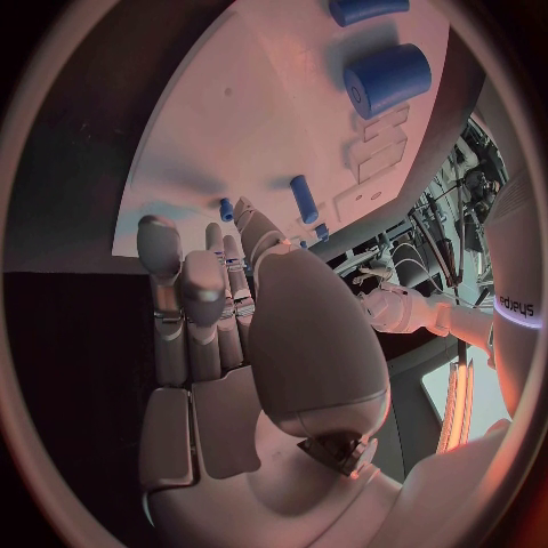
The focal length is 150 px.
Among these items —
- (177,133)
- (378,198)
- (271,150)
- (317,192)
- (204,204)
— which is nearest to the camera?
(177,133)

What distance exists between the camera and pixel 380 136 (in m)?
0.105

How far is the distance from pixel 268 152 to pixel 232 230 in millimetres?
104

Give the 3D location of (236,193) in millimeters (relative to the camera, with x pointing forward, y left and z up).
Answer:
(145, 33, 65)

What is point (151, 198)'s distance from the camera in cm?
10.3

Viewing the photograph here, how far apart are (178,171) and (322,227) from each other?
0.242 meters

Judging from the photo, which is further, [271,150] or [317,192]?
[317,192]

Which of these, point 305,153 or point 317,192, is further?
point 317,192

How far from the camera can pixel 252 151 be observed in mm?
110

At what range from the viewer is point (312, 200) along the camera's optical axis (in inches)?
5.24

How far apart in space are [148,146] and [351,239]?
22.18 inches

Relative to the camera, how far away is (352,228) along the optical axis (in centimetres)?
39.6

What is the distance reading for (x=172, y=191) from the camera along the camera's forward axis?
0.358 ft

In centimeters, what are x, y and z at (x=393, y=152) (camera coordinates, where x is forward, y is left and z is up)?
(12.1, -14.0, 11.1)

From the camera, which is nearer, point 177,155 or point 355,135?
point 177,155

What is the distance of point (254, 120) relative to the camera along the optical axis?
0.087 meters

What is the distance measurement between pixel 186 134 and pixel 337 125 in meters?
0.122

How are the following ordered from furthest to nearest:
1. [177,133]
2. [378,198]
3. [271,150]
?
[378,198], [271,150], [177,133]

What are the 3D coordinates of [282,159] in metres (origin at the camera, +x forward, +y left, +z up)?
(0.127, -0.011, 0.084)

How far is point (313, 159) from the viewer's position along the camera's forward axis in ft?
0.449

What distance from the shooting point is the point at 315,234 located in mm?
315
